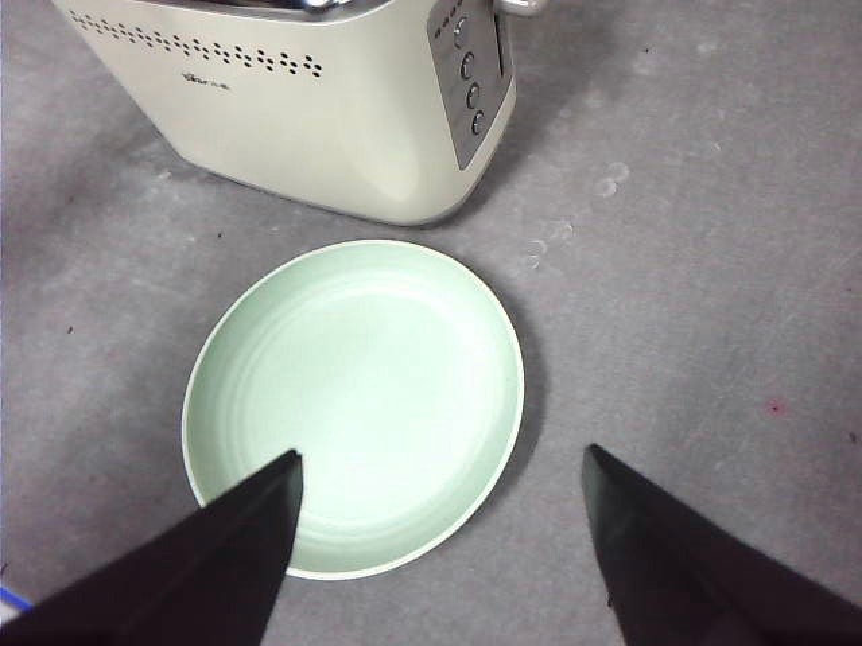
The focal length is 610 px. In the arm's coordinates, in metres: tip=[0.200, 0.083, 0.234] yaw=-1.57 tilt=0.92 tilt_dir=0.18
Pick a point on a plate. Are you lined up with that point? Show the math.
Plate: at (357, 405)
Going straight down, the gripper lands at: (538, 593)
Offset right in the picture ≈ -0.098 m
Offset up in the picture ≈ 0.102 m
Picture right, in the arm's axes = (cos(yaw), sin(yaw)) = (cos(-1.57), sin(-1.57)) = (0.001, -1.000)
Picture up, in the arm's axes = (-sin(yaw), cos(yaw)) = (1.000, 0.001)
Move = offset right × picture right + offset up × picture up = -0.098 × (0.001, -1.000) + 0.102 × (1.000, 0.001) = (0.102, 0.098) m
Target = tip + move = (0.200, 0.083) + (0.102, 0.098) = (0.302, 0.181) m
Distance to move = √(0.102² + 0.098²) = 0.141 m
Lined up (within 0.02 m)? 0.141 ≥ 0.02, so no
